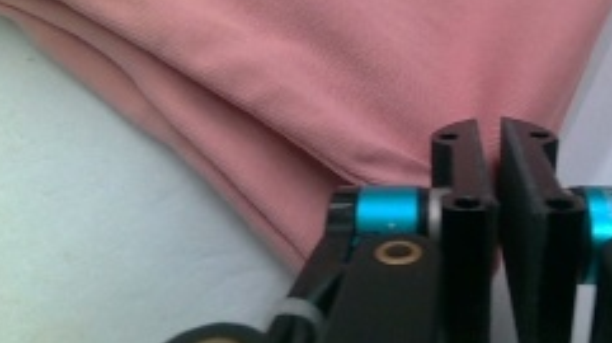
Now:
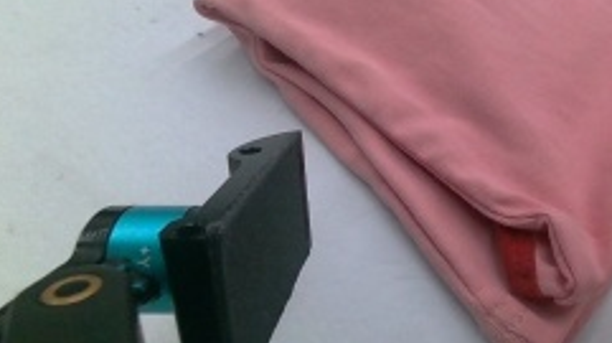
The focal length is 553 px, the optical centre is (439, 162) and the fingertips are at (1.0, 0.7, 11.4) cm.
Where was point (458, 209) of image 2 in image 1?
[302, 169]
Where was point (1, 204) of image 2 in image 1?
out of view
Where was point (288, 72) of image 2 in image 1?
[24, 1]
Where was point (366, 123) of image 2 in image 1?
[152, 60]
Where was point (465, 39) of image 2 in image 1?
out of view
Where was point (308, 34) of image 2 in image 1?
out of view
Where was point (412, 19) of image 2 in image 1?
out of view
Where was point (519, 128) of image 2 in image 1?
[376, 46]
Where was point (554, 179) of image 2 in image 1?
[431, 113]
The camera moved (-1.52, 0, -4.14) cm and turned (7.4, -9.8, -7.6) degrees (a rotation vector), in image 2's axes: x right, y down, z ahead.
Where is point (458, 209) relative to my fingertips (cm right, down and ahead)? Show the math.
In image 1: (302, 169)
Lens distortion: small
Corrected for the turn = (302, 169) rotated by (-7.4, 9.8, 7.6) degrees = (394, 228)
Shift in x = 394 - 458 = -64 px
Pixels from centre = 394 - 439 = -45 px
Depth = (focal length * move right - pixels from centre * move ahead) / shift = (553 * (-1.52) - (-45) * (-4.14)) / (-64) = (-840.56 - 186.3) / (-64) = -1026.86 / (-64) = 16.0 cm
Right of the camera = (x - centre x) * depth / focal length = (458 - 439) * 16.0 / 553 = 0.5 cm
Down from the camera = (y - centre y) * depth / focal length = (209 - 162) * 16.0 / 553 = 1.4 cm
Offset = (right, down, depth) - fingertips = (0.5, 1.4, 16.0) - (1.0, 0.7, 11.4) = (-0.5, 0.7, 4.6) cm
Between the fingers? no
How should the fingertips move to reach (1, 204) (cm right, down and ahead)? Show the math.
In image 1: out of view, so can't triangulate
Depth ≈ 15.6 cm
Right of the camera = (x - centre x) * depth / focal length = (1 - 439) * 15.6 / 553 = -12.4 cm
Down from the camera = (y - centre y) * depth / focal length = (204 - 162) * 15.6 / 553 = 1.2 cm
Offset = (right, down, depth) - fingertips = (-12.4, 1.2, 15.6) - (1.0, 0.7, 11.4) = (-13.4, 0.5, 4.2) cm
Between the fingers? no
